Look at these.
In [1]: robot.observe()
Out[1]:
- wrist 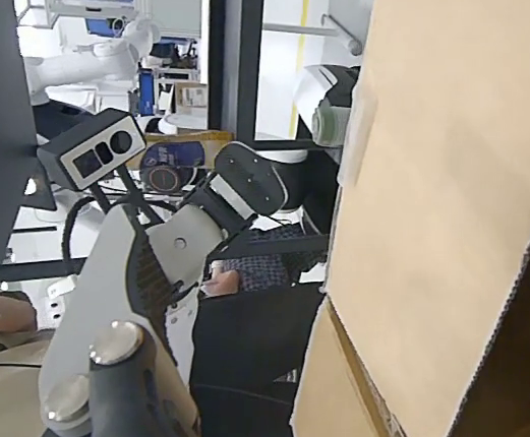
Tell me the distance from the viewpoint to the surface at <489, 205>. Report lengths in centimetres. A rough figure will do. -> 13 centimetres
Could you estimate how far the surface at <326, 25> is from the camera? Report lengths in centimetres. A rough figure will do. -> 194 centimetres
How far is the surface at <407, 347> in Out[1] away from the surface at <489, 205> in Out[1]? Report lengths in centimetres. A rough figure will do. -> 8 centimetres
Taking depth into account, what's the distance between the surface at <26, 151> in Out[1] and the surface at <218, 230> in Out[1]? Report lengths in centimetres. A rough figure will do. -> 62 centimetres
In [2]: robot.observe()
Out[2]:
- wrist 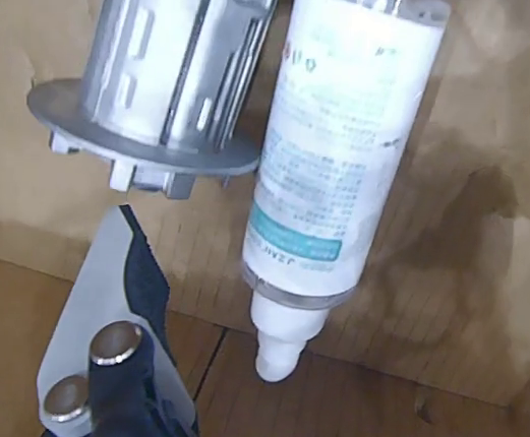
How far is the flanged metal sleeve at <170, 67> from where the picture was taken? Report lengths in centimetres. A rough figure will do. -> 12 centimetres
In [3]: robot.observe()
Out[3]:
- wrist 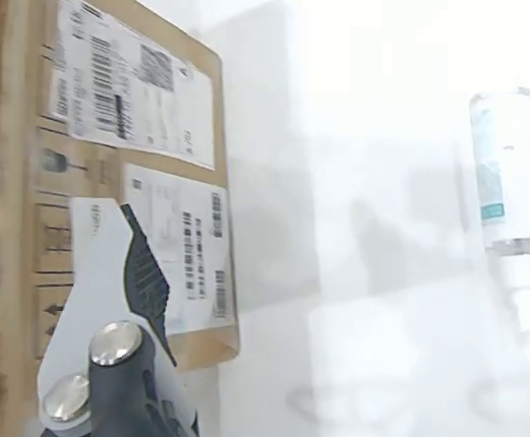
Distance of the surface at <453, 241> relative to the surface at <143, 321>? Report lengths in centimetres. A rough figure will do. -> 24 centimetres
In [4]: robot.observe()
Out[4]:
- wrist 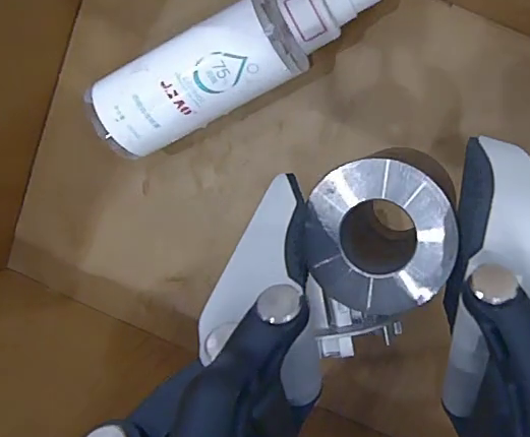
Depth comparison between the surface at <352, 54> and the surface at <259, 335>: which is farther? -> the surface at <352, 54>
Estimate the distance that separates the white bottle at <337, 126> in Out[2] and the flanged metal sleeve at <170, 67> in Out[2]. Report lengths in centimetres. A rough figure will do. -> 4 centimetres
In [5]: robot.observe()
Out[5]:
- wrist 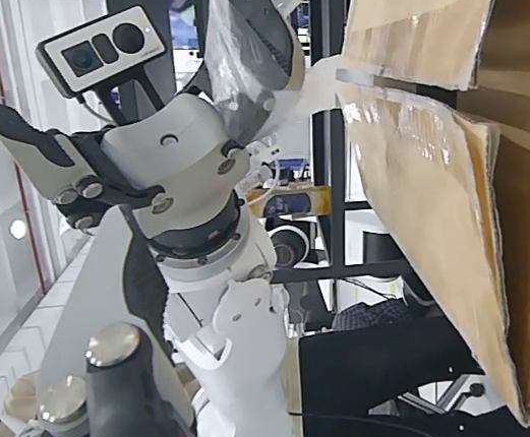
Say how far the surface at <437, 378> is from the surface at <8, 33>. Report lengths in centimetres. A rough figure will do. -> 522 centimetres
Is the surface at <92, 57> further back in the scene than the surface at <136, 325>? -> yes
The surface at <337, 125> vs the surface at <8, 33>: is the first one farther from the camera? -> no
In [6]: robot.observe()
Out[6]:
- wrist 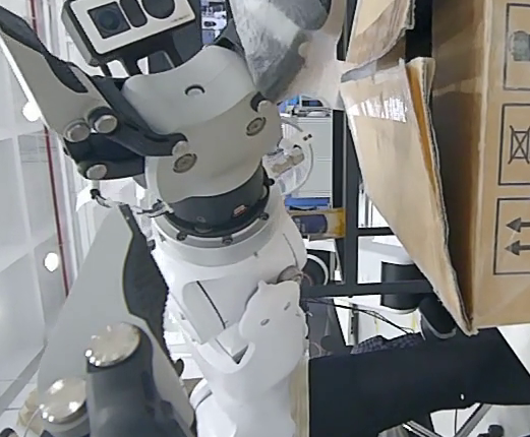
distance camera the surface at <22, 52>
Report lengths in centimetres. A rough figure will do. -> 18 centimetres
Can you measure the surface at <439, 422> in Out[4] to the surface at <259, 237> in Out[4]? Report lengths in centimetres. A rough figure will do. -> 20 centimetres
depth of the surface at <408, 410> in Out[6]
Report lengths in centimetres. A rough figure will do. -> 101 centimetres
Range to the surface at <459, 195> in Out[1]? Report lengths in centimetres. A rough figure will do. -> 14 centimetres
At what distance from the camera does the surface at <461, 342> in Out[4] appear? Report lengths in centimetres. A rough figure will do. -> 8 centimetres
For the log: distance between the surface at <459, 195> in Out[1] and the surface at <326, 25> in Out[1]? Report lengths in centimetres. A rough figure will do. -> 196 centimetres
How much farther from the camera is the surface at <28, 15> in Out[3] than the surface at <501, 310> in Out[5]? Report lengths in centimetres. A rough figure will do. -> 12 centimetres
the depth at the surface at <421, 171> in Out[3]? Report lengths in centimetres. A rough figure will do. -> 32 centimetres
